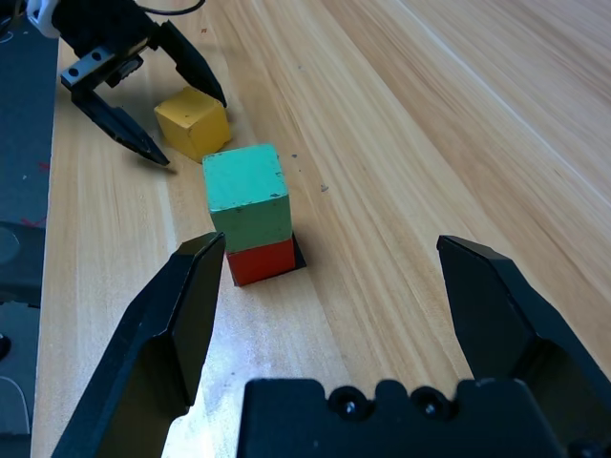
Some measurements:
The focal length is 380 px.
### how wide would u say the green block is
4.0 centimeters

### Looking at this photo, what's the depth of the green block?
18.9 centimeters

